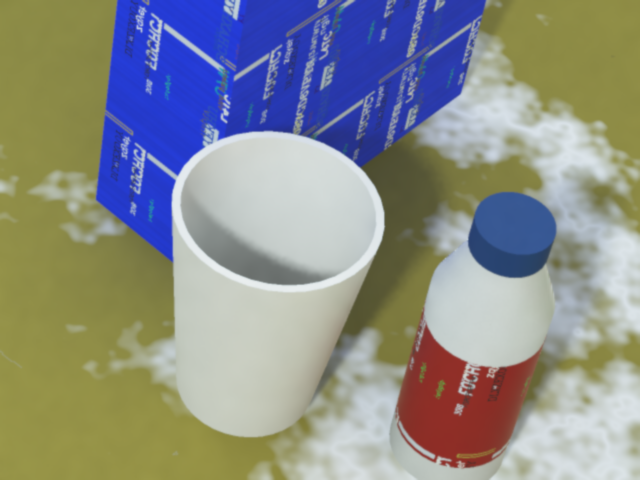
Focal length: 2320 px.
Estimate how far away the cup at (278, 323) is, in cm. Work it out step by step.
Actual size ≈ 12.2 cm
Opposite edges: (278, 132), (278, 431)
Size in pixels = 431 - 132 = 299 px
Depth = focal length · actual size / size in pixels = 2320 · 12.2 / 299 = 94.7 cm
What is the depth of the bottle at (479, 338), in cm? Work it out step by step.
Actual size ≈ 4.6 cm
Opposite edges: (419, 321), (538, 356)
Size in pixels = √((538 - 419)² + (356 - 321)²) = 124 px
Depth = focal length · actual size / size in pixels = 2320 · 4.6 / 124 = 86.1 cm
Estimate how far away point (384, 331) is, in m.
0.96
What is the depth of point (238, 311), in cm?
84.8
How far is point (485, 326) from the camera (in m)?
0.84
